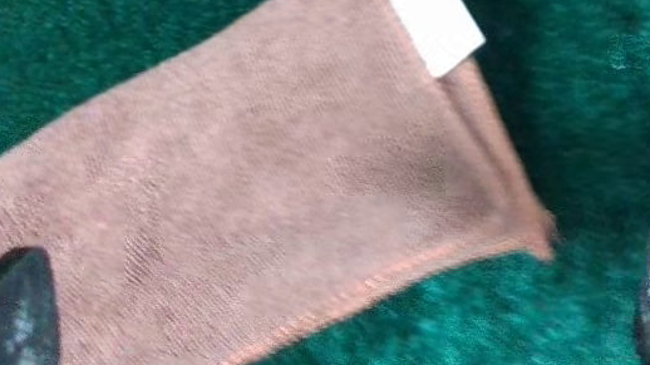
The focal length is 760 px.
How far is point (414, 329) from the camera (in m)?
0.248
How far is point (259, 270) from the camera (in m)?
0.227
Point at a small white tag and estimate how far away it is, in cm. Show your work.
Pixel: (446, 35)
Endpoints: (409, 34), (462, 2)
Size in the image = sqrt((462 - 409)**2 + (34 - 2)**2) = 62 px
Real size ~ 1.6 cm
Distance = focal length * real size / size in the image = 760 * 1.6 / 62 = 19.6 cm
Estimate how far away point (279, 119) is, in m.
0.212
